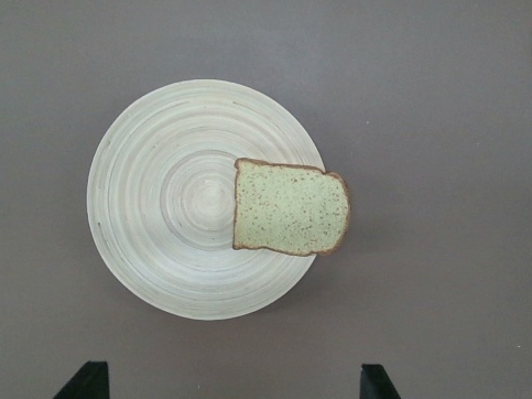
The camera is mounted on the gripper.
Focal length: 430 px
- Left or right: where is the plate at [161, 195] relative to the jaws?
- My answer: left.
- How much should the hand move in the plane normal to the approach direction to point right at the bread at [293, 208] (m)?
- The sideways and vertical offset from the gripper's axis to the bread at [293, 208] is 0.046 m to the right and 0.034 m up.
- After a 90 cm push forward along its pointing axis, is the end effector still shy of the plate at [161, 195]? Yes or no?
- no
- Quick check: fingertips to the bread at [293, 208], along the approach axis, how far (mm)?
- 355 mm or so.
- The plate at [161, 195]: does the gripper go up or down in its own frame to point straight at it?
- In the tool frame, the vertical direction toward the plate at [161, 195] is up.
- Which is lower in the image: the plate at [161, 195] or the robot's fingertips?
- The robot's fingertips are lower in the image.
